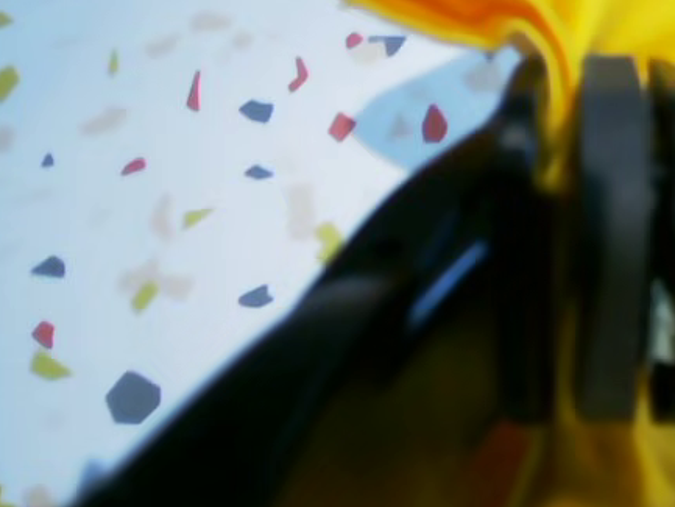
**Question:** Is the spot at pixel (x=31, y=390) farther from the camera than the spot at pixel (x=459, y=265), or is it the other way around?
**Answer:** the spot at pixel (x=31, y=390)

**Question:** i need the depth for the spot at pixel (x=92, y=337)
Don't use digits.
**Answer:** ten inches

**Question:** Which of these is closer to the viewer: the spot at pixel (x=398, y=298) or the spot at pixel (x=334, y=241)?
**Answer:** the spot at pixel (x=398, y=298)

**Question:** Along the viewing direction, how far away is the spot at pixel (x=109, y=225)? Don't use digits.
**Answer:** eleven inches

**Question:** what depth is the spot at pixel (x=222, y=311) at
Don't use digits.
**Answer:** ten inches

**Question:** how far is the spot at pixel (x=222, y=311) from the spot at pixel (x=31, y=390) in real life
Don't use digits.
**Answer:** two inches

